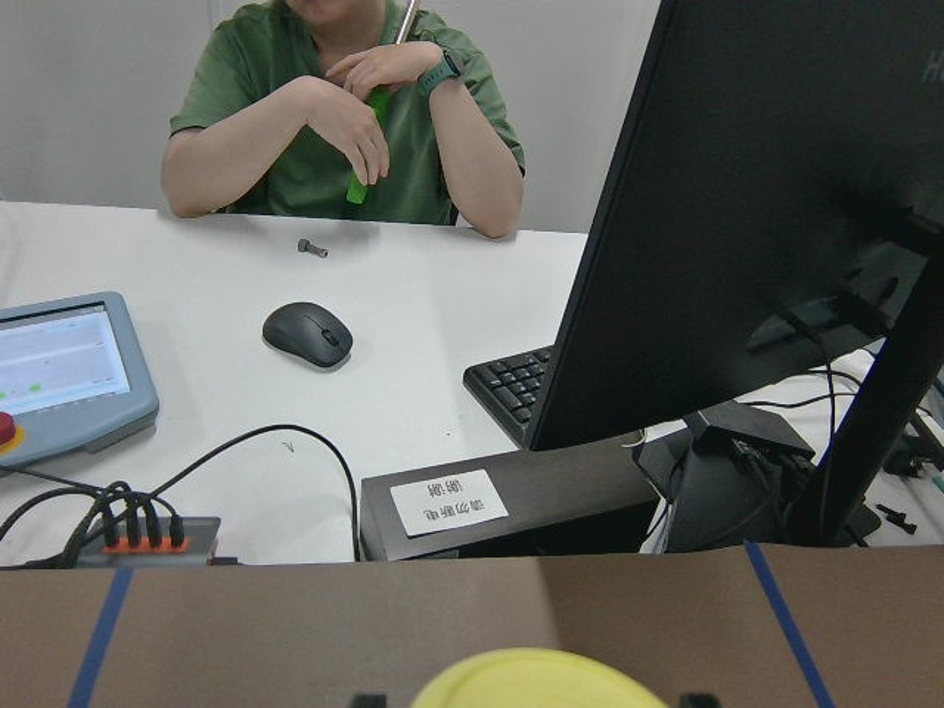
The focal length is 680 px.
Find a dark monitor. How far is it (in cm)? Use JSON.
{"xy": [764, 232], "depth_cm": 42.7}
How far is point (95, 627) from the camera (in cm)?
36.8
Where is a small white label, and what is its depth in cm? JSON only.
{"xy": [457, 500], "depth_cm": 51.8}
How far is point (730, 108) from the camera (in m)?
0.345
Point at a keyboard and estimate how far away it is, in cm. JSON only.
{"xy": [506, 384], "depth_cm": 72.0}
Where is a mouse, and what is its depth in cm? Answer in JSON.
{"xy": [303, 331], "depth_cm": 73.7}
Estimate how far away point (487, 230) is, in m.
1.018
